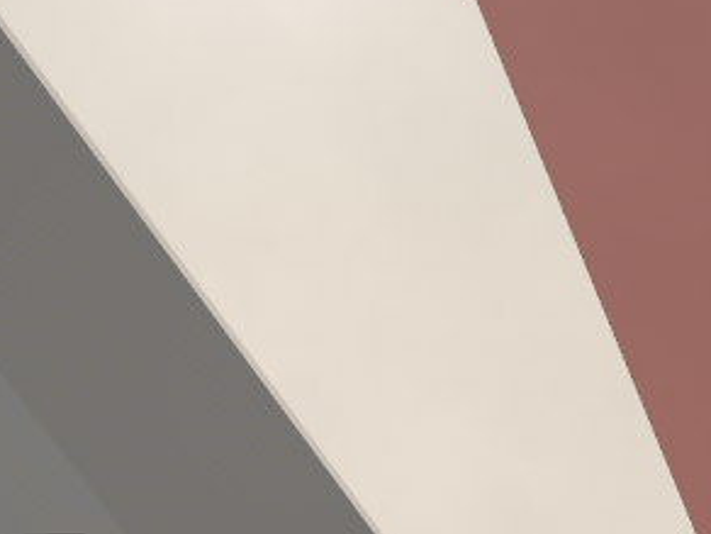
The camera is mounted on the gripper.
Point (20, 142) further away than point (312, 47)?
Answer:
Yes
camera to point (417, 18) distance pls
(Unit: cm)
Answer:
Approximately 33.1 cm
How long would a straight line from point (417, 18) to point (529, 276) be, in cm?
Answer:
Approximately 8.1 cm
How far off is point (312, 47) from point (20, 142), in cm?
Answer:
Approximately 75.8 cm
What depth does the camera see point (529, 276) at, in cm?
Answer:
Approximately 33.4 cm
